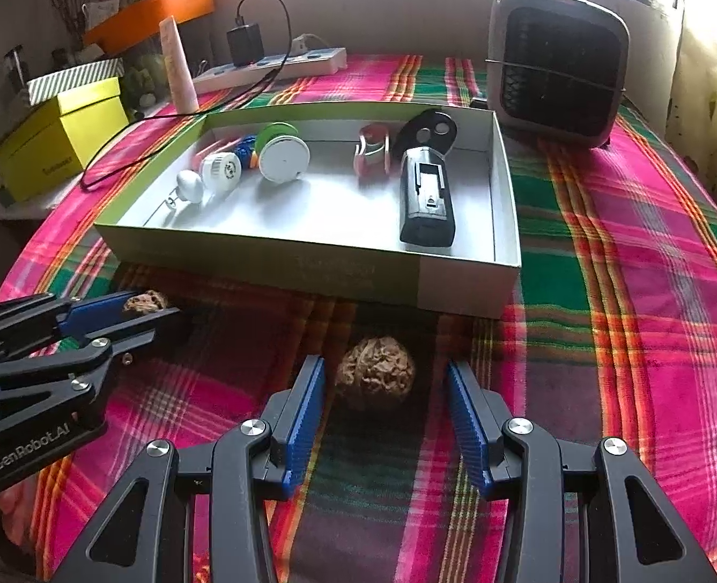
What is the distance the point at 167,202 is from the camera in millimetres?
206

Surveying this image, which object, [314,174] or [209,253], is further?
[314,174]

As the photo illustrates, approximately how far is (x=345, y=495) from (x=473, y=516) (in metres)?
0.046

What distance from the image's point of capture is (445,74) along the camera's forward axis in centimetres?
35.1

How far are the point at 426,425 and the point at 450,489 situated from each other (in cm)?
2.7

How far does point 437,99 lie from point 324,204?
0.202m

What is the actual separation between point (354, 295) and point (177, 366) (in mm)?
93

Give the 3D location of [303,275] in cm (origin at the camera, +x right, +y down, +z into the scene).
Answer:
(-2.4, -0.7, 14.3)

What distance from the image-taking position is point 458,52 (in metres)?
0.447

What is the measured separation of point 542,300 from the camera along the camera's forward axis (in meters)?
0.139

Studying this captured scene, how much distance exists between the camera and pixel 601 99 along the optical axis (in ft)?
0.561

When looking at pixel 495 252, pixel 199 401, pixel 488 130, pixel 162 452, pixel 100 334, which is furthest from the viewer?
pixel 488 130

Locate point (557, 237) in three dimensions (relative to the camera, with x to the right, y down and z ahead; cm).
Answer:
(11.3, -3.1, 16.2)

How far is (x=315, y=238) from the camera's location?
17.8cm

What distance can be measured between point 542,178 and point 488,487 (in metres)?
0.208

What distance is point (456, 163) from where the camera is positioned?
0.208 metres

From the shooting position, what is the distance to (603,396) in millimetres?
107

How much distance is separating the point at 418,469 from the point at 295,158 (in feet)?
0.621

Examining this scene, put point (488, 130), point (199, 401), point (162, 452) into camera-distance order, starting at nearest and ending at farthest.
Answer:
point (162, 452)
point (199, 401)
point (488, 130)

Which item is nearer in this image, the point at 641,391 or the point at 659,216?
the point at 641,391

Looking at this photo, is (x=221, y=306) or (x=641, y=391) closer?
(x=641, y=391)

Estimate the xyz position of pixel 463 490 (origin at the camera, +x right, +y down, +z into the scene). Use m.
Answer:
(0.036, 0.071, 0.098)

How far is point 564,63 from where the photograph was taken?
0.167m
